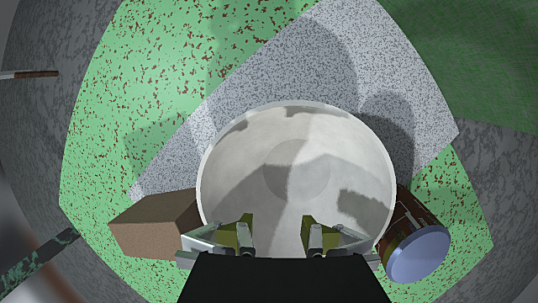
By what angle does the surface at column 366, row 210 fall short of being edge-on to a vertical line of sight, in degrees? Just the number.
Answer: 18
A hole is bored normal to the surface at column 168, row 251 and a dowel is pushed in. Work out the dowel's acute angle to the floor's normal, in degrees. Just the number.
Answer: 0
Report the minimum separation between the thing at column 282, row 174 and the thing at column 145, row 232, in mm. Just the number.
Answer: 31
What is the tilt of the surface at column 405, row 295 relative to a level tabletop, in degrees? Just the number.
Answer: 0
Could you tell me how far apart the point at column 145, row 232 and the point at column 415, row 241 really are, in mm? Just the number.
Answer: 269
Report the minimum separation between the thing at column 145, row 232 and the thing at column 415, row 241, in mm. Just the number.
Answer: 191
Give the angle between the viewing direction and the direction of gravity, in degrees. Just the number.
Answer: 16
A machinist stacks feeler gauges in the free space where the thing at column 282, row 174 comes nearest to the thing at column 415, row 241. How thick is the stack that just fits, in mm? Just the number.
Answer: 12
